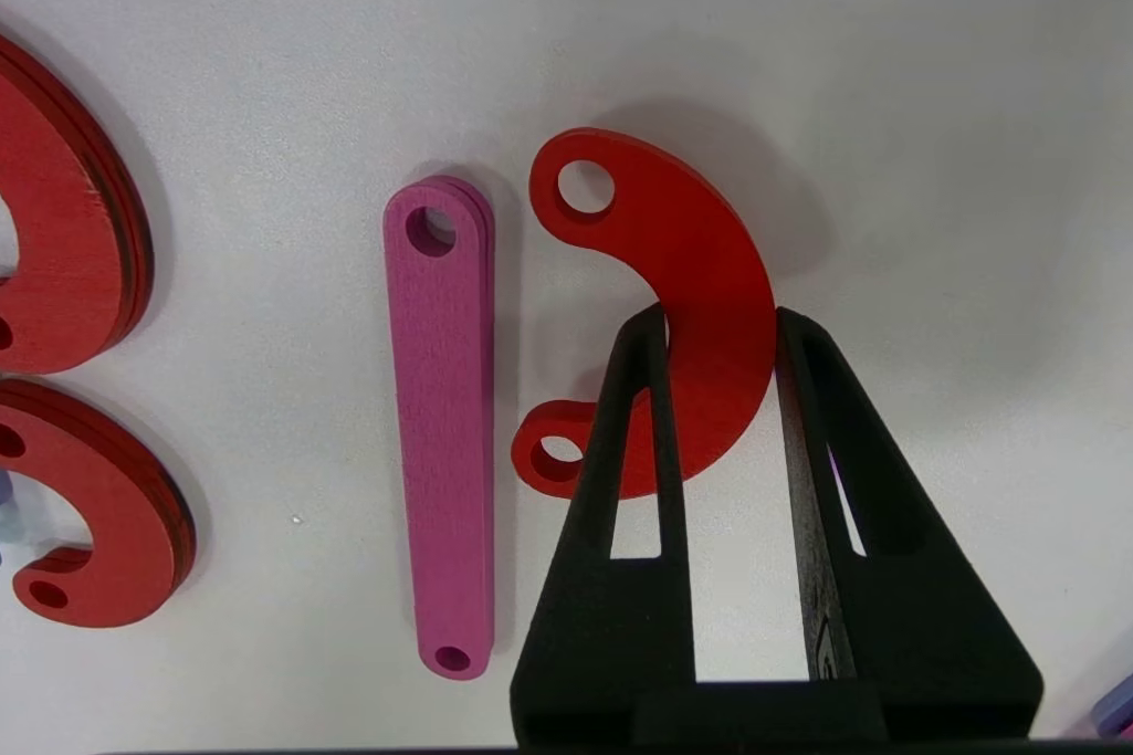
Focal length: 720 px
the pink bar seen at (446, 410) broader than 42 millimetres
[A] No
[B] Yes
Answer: A
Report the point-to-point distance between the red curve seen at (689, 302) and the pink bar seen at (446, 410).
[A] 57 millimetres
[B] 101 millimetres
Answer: A
